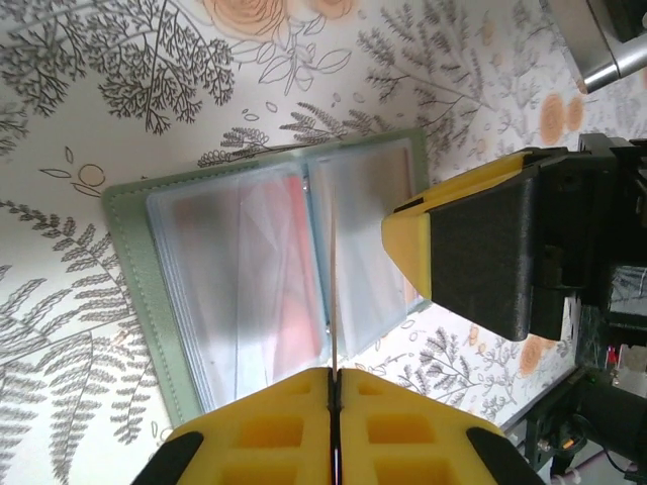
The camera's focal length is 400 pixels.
fingertip distance (the sage-green folding card holder @ (124, 201)): 9.5 centimetres
